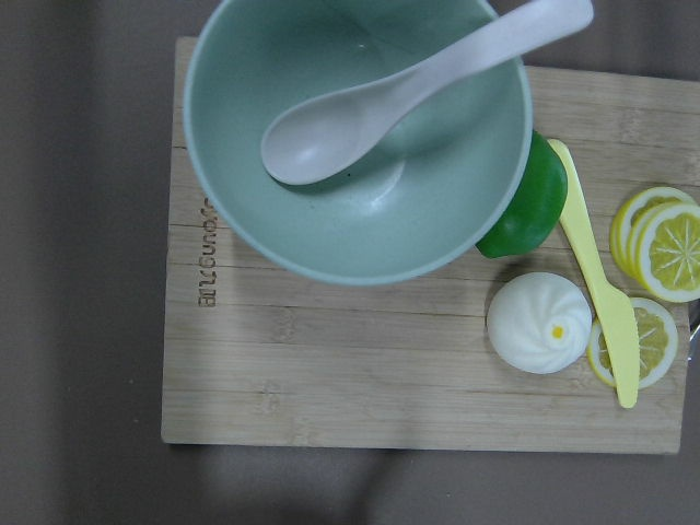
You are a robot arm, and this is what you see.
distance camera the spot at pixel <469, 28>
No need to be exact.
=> 21 centimetres
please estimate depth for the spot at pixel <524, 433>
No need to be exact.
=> 32 centimetres
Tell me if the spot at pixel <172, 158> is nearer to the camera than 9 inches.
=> no
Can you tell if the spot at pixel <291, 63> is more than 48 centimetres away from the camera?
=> no
